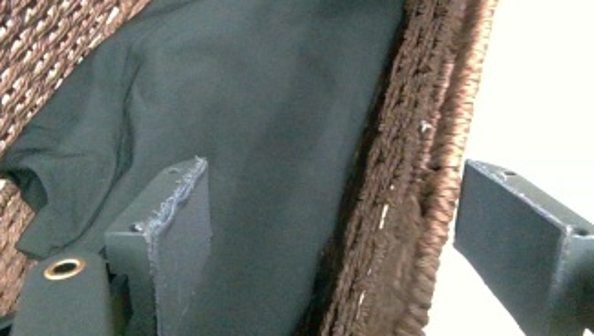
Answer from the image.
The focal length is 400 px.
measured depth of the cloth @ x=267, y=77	0.23 m
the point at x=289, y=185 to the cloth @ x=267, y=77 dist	0.06 m
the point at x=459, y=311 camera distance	0.23 m
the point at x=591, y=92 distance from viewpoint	0.26 m
